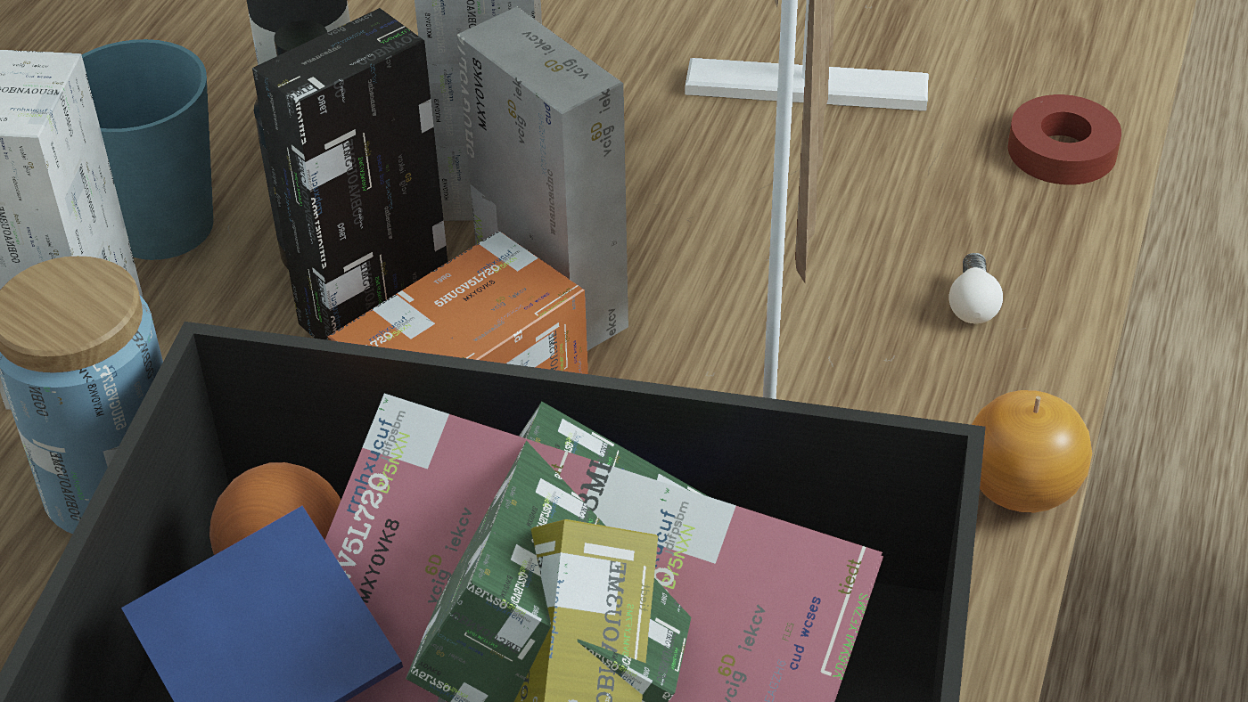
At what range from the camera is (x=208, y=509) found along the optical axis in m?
1.033

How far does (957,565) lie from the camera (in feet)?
2.841

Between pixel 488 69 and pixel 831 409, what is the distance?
0.273 metres

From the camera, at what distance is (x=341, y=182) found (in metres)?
1.060

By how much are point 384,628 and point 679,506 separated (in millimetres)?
145

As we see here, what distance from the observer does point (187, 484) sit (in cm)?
99.9

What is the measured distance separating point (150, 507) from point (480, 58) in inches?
11.67

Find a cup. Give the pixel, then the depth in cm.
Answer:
(159, 151), 113.6 cm

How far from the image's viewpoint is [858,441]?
3.081 feet

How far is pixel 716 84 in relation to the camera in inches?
51.30

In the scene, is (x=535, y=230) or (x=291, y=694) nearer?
(x=291, y=694)

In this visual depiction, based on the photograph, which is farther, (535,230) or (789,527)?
(535,230)

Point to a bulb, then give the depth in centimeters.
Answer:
(975,291), 112.9 centimeters

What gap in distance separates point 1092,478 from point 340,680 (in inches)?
47.11

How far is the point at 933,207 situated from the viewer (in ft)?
4.024

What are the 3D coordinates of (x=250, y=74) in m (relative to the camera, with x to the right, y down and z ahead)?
(-0.255, -0.189, 1.338)

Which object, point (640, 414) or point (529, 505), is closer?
point (529, 505)

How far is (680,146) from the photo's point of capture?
4.180ft

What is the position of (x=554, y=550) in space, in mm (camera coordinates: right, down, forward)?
(-29, 84, 822)
